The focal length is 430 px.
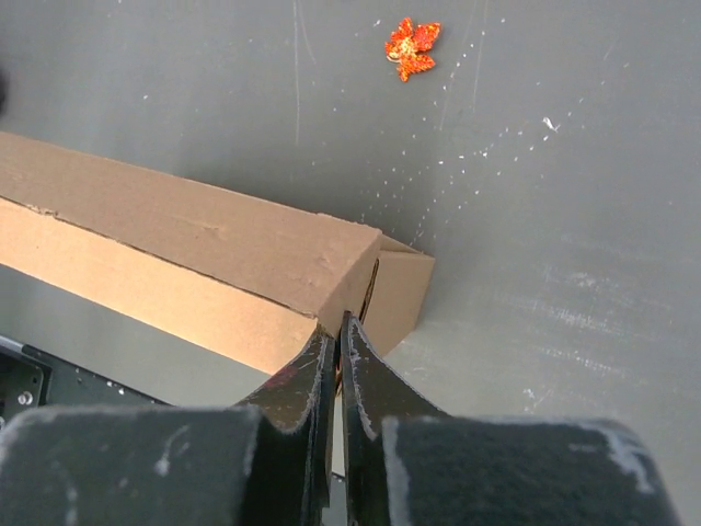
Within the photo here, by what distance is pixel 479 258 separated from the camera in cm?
32.6

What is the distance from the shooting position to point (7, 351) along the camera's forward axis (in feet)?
1.537

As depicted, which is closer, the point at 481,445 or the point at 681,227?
the point at 481,445

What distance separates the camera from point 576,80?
1.003 ft

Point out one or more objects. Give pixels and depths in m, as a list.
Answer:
- box (197, 241): 0.193 m

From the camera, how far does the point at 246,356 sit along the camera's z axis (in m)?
0.179

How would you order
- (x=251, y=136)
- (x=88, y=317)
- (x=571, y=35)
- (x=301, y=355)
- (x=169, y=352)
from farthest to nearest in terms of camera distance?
(x=88, y=317) > (x=169, y=352) > (x=251, y=136) > (x=571, y=35) > (x=301, y=355)

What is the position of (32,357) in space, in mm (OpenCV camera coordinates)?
(-348, 100, 464)

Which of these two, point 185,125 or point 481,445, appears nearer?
point 481,445

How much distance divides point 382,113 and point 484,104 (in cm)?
7.9

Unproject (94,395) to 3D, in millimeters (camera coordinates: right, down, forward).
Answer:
(-263, 132, 438)

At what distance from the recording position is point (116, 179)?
24.0 cm

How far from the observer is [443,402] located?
13.16 inches

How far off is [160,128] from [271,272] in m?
0.314

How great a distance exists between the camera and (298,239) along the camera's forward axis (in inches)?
7.59

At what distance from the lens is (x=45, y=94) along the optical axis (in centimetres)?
45.9

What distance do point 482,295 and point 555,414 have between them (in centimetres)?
10.1

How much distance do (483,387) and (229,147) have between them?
0.299 meters
